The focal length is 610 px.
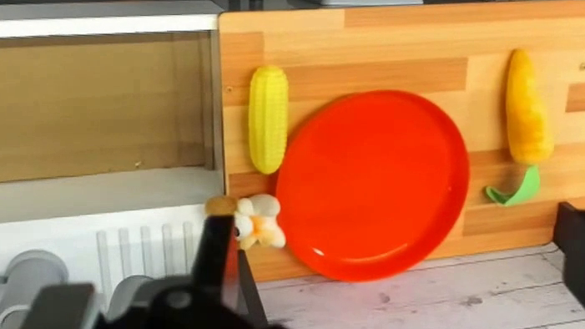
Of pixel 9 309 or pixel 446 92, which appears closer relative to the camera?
pixel 9 309

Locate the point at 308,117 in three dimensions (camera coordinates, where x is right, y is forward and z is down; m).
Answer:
(0.014, 0.530, -0.041)

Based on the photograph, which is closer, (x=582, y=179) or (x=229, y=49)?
(x=229, y=49)

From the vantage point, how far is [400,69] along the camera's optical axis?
0.528 m

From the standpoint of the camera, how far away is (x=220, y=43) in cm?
50.5

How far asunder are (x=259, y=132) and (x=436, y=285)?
0.681ft

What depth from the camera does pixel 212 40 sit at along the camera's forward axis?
535 mm

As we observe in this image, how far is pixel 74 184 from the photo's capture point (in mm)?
590

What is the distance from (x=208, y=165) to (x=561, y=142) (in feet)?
1.117

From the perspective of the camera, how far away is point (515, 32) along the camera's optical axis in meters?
0.533

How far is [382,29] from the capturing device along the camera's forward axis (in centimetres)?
51.6

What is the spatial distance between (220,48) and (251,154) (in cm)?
9.1

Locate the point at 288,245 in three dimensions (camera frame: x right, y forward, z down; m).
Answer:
(-0.004, 0.529, 0.070)

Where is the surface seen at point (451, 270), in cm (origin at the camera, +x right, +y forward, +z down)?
(14.6, 56.0, 9.7)

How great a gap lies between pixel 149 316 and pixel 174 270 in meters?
0.451

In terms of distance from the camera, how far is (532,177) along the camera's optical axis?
0.544 meters

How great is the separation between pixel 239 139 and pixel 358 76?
115 millimetres

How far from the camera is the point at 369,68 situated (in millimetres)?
525

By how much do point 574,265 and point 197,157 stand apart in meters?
0.498

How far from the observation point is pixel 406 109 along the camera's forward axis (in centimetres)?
53.0
